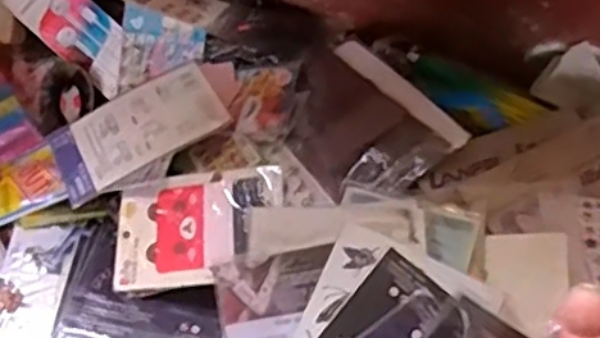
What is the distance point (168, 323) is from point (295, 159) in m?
0.217

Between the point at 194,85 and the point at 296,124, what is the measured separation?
13.6 cm

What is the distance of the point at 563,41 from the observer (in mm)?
868

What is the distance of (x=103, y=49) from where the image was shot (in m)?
0.924

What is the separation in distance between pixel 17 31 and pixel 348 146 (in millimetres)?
473

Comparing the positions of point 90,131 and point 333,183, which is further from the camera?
point 90,131

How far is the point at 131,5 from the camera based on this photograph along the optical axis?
88.7 cm

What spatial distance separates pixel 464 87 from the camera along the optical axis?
850 mm

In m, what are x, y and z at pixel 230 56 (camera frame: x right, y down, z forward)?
(-0.084, -0.135, 0.930)

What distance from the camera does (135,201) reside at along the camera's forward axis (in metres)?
0.822

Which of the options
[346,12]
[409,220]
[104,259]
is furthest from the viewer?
[346,12]

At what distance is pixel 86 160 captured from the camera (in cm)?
85.4

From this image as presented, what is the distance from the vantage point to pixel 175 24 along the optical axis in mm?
906

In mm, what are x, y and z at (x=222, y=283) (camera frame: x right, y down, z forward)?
(-77, 114, 764)

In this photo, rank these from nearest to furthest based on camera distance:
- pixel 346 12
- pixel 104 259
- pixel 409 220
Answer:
pixel 409 220 → pixel 104 259 → pixel 346 12

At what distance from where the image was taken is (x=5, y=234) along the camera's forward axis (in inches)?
33.11

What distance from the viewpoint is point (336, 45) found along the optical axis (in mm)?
911

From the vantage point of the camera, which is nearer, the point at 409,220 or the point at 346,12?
the point at 409,220

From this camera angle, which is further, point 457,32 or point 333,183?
point 457,32

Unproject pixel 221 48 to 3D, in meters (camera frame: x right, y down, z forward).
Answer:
(-0.095, -0.146, 0.929)

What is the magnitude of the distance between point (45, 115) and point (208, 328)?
0.362 m

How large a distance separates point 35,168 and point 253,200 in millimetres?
274

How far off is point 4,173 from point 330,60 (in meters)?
0.401
